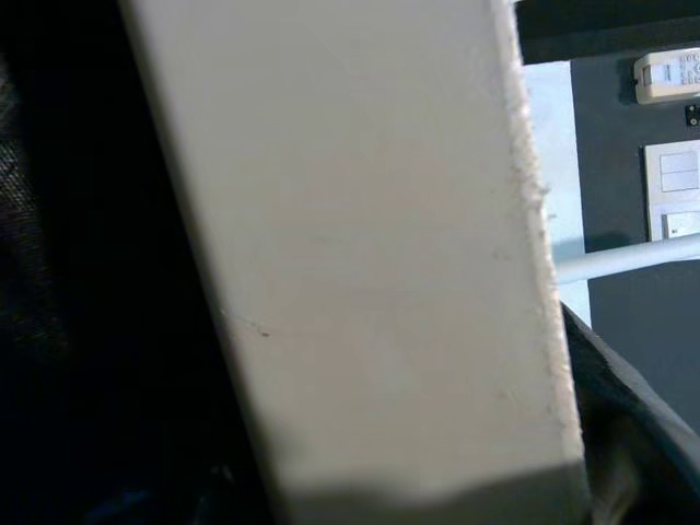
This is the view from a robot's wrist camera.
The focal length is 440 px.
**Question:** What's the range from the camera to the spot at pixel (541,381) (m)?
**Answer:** approx. 0.056 metres

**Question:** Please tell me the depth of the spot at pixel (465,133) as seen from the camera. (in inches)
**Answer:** approx. 2.2 inches

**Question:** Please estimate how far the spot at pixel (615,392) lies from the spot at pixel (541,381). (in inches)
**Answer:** approx. 0.6 inches

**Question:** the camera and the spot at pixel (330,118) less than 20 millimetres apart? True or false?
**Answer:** false

